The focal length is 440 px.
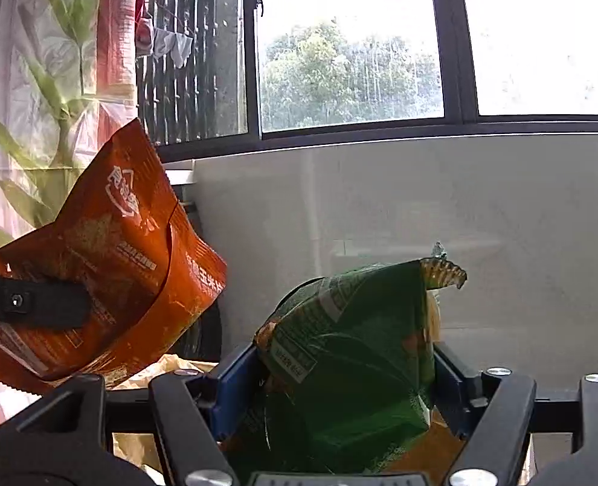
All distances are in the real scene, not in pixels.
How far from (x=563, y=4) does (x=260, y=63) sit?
113.0 centimetres

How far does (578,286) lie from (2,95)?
1.53 m

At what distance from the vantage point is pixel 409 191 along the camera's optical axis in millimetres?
1347

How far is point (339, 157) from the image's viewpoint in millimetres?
1401

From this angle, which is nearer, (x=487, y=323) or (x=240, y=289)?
(x=487, y=323)

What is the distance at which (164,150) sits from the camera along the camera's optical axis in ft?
5.56

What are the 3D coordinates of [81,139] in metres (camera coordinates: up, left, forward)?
(0.175, 0.378, 0.701)

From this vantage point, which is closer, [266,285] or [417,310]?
[417,310]

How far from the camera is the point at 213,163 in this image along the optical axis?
153.4cm

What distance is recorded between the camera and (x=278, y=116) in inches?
62.39

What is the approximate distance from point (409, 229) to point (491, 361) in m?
0.52

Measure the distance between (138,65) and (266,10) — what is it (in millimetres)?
569

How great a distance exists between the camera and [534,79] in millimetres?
1306

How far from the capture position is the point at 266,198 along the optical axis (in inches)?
58.64

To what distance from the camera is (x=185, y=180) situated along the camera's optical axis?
1472 mm

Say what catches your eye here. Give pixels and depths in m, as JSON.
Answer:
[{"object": "green snack bag", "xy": [362, 356], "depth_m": 0.109}]

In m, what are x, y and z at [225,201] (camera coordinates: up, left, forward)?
(0.142, 0.253, 1.535)

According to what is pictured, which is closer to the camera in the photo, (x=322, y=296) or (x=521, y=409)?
(x=521, y=409)
